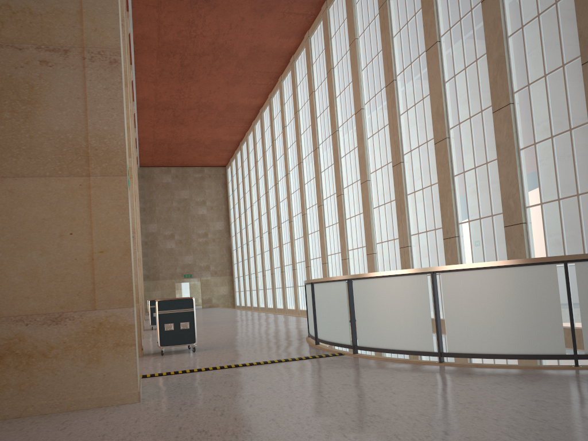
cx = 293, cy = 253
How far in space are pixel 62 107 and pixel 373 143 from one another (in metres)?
17.6

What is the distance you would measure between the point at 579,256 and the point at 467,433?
4.34 meters

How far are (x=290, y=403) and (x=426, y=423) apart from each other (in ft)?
6.75

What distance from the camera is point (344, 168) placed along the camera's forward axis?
27189 mm

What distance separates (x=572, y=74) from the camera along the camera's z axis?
1277 cm

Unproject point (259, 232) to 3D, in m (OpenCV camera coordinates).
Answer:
(-3.26, -1.97, 47.75)

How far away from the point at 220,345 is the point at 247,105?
31801 millimetres

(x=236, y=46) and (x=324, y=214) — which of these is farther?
(x=236, y=46)

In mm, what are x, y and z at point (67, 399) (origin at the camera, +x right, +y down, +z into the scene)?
(-3348, 2151, 7511)

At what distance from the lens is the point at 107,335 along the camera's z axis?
7.74m

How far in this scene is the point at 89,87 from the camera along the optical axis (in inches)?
314

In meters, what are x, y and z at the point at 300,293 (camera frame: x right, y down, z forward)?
(0.47, 2.79, 36.11)

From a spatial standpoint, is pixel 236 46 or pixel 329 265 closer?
pixel 329 265

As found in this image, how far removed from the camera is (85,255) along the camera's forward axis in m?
7.78

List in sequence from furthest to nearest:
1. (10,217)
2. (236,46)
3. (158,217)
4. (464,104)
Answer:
(158,217) > (236,46) > (464,104) > (10,217)

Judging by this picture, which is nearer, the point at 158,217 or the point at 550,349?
the point at 550,349

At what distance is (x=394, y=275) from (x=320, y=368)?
2307mm

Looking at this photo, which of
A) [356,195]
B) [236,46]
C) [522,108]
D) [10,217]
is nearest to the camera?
[10,217]

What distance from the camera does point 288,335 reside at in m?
17.3

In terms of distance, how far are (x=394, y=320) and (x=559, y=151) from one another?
23.4 ft

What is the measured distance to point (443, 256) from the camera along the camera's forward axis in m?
18.7

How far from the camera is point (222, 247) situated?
2464 inches

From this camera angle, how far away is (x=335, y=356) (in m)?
11.2
